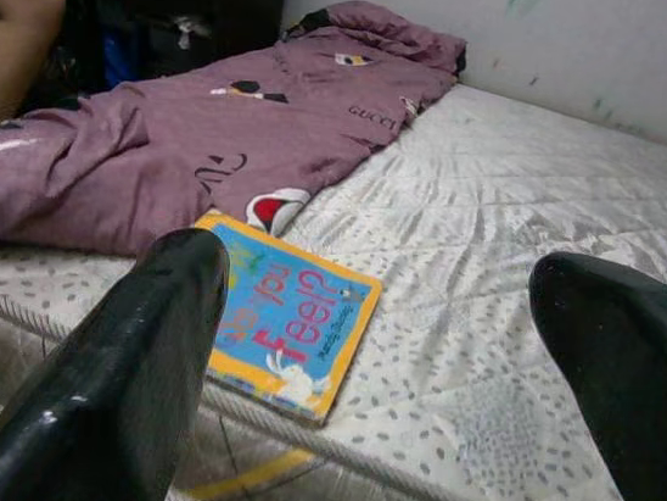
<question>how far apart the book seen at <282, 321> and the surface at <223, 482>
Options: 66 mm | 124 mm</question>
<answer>124 mm</answer>
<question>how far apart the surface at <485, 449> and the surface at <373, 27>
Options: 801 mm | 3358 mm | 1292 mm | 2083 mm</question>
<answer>1292 mm</answer>
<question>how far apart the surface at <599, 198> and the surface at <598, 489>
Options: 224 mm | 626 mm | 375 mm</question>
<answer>626 mm</answer>
